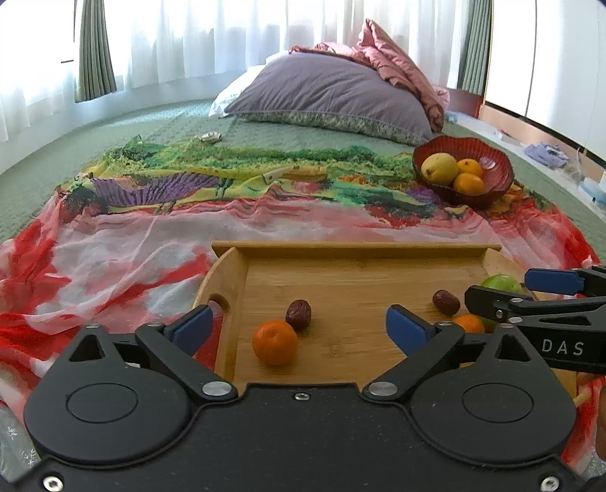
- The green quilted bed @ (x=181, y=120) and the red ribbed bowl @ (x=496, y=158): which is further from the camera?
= green quilted bed
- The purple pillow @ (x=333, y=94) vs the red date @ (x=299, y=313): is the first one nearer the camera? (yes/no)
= no
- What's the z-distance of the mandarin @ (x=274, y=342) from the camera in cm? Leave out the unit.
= 20.5
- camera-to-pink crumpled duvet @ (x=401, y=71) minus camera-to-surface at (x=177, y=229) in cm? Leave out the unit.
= 49.7
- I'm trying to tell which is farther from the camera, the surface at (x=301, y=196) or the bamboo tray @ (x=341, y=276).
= surface at (x=301, y=196)
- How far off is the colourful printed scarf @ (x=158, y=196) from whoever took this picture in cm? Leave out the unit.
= 44.0
